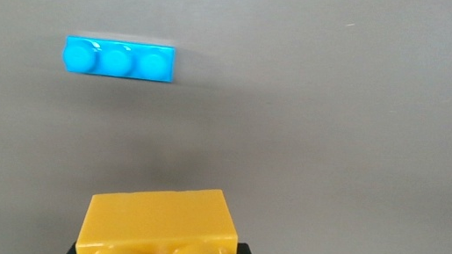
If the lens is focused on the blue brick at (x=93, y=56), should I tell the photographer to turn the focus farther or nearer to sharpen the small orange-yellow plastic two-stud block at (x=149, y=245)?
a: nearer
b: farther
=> a
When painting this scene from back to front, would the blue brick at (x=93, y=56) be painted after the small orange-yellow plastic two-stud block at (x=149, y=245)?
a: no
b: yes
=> a
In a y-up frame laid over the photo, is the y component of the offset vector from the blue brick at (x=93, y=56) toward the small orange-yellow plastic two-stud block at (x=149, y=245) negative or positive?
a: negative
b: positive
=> a
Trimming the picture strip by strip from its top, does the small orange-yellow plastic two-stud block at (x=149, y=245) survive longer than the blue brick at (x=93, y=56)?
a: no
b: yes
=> b
